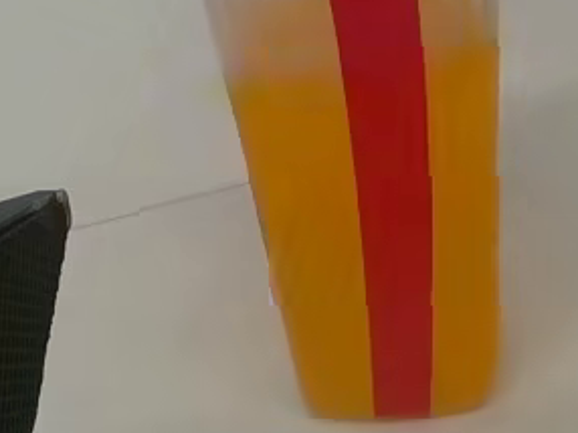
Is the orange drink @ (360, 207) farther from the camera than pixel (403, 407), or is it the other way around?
Pixel (403, 407).
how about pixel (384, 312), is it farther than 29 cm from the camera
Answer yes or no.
No.
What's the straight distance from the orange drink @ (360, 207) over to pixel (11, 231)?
6.2 cm.
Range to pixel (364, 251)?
13.6 cm.
